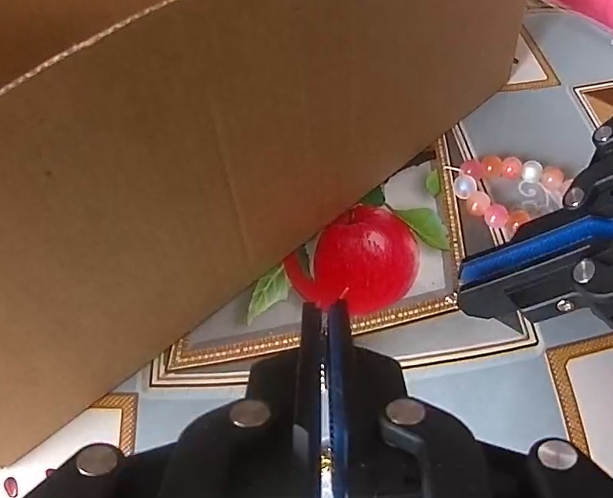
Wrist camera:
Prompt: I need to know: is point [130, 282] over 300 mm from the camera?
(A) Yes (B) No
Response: B

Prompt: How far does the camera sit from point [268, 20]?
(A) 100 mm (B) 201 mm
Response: A

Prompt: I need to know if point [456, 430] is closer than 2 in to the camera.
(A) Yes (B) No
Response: B

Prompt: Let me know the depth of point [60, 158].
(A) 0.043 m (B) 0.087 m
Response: B

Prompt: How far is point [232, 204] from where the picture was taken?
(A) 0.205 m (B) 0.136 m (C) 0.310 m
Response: B

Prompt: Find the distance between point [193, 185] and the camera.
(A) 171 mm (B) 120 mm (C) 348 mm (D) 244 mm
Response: B

